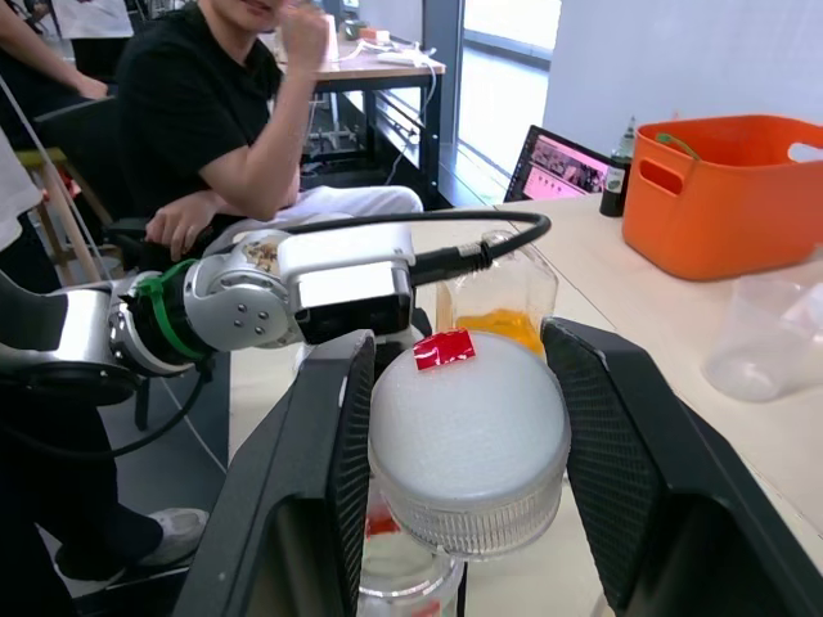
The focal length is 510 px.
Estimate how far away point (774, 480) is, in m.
0.369
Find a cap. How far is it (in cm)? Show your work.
Position in the image: (468, 444)
Opposite edges: (374, 474), (569, 422)
Size in pixels = sqrt((569 - 374)**2 + (474 - 422)**2) = 202 px
Physical size ~ 3.4 cm
Distance = focal length * physical size / size in pixels = 510 * 3.4 / 202 = 8.6 cm
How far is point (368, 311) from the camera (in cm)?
16.4
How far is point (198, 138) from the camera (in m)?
0.880
